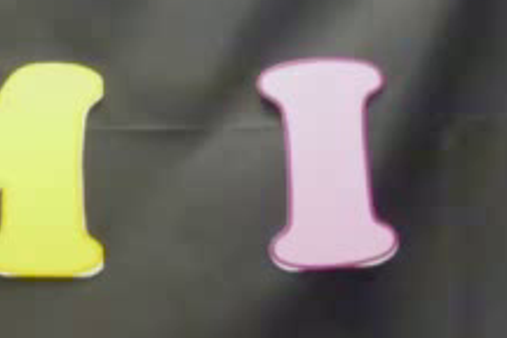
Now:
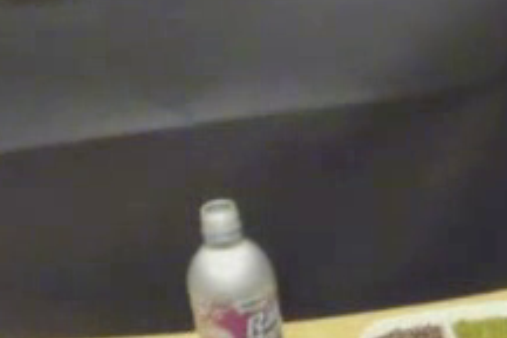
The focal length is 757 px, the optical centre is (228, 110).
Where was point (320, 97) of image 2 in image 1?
out of view
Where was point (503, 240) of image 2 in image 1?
out of view
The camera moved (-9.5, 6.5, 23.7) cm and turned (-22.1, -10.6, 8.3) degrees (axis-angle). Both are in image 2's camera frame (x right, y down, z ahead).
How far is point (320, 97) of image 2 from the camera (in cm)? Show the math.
Match in image 1: out of view, so can't triangulate
Estimated depth ≈ 80.3 cm
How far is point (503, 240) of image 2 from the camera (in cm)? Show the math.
Match in image 1: out of view, so can't triangulate
Estimated depth ≈ 83.1 cm
